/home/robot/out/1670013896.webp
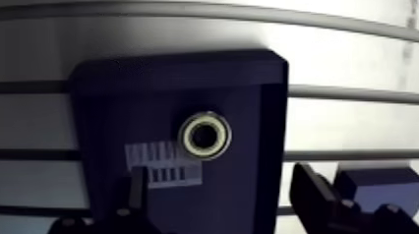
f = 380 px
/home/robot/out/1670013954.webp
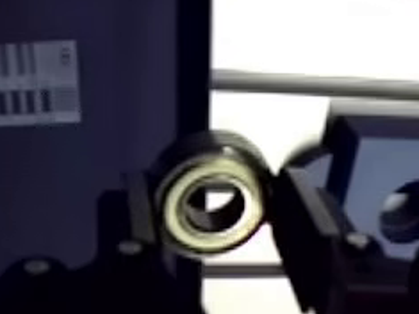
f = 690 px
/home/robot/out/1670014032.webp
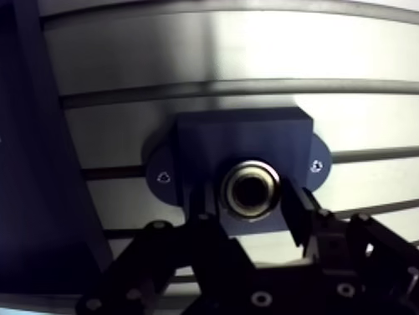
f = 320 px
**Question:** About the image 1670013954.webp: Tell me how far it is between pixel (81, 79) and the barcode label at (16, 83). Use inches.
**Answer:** 1.0 in

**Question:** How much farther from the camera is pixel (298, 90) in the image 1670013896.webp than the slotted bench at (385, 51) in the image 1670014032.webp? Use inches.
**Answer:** 3.2 in

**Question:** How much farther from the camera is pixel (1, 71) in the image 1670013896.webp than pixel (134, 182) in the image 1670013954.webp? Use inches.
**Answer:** 2.0 in

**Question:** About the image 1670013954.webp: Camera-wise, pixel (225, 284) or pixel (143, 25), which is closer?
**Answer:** pixel (143, 25)

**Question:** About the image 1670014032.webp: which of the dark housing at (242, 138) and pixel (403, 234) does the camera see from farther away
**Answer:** pixel (403, 234)

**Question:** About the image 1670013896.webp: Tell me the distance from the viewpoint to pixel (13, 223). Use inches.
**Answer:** 10.3 in

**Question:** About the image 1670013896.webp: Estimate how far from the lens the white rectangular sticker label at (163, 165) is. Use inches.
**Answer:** 10.0 in

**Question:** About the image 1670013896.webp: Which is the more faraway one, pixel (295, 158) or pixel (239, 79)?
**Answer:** pixel (295, 158)

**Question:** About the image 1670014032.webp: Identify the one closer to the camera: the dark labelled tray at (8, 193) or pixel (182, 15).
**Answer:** pixel (182, 15)

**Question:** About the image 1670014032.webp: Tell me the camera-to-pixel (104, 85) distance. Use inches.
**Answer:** 6.9 in

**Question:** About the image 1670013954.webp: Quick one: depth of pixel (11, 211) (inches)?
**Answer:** 11.6 in

